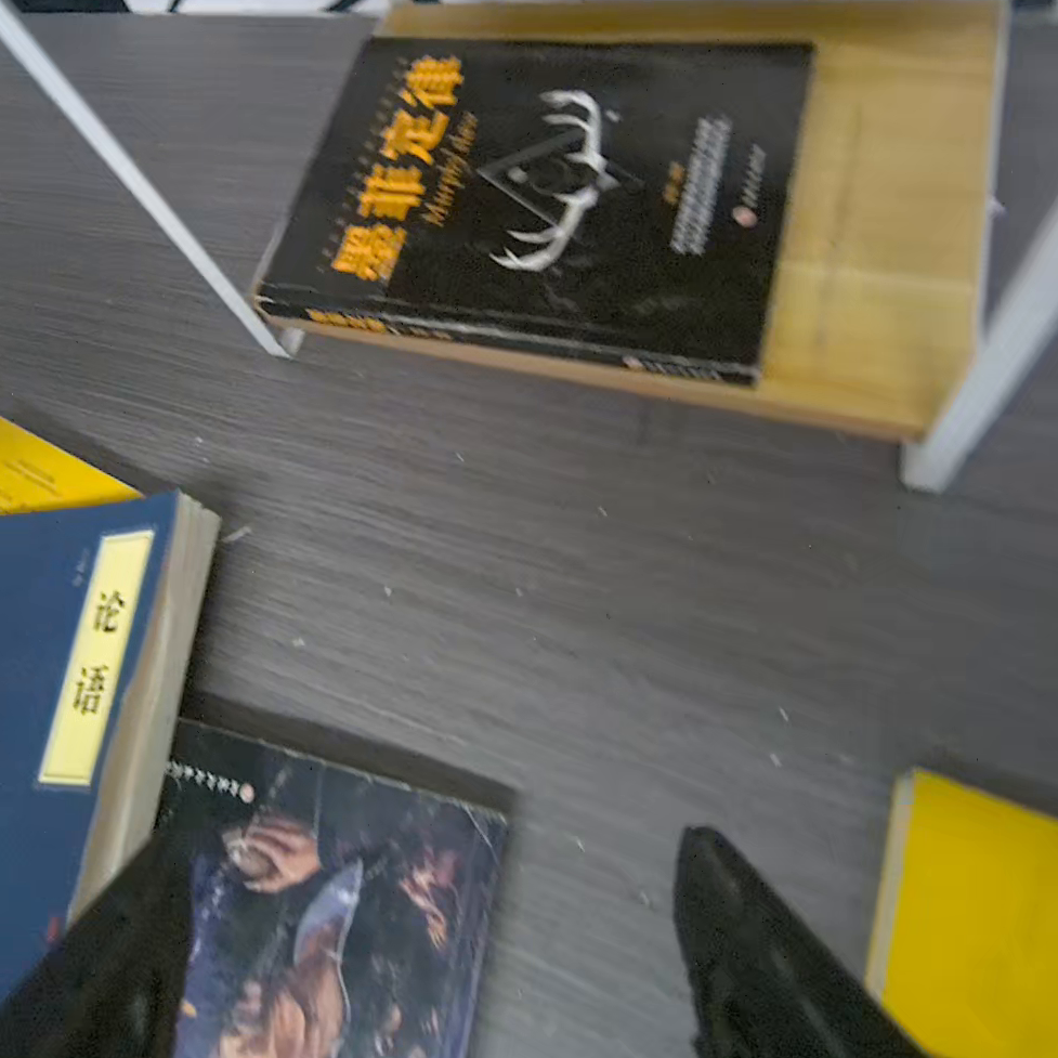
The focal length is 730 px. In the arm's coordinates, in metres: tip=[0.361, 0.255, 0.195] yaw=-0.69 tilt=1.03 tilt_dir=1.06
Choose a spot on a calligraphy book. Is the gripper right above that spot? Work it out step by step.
Calligraphy book: pixel (341, 915)
Where the gripper would land: (583, 892)
Error right in the picture ≈ -0.079 m
Error up in the picture ≈ -0.005 m
Picture right, in the arm's axes = (cos(yaw), sin(yaw)) = (cos(-0.69), sin(-0.69)) = (0.771, -0.637)
Picture up, in the arm's axes = (-sin(yaw), cos(yaw)) = (0.637, 0.771)
Move = error right × picture right + error up × picture up = -0.079 × (0.771, -0.637) + (-0.005) × (0.637, 0.771) = (-0.064, 0.046) m
New position = tip + move = (0.361, 0.255) + (-0.064, 0.046) = (0.297, 0.301) m
Distance to move = √((-0.064)² + 0.046²) = 0.079 m
Lined up (within 0.02 m)? 0.079 ≥ 0.02, so no
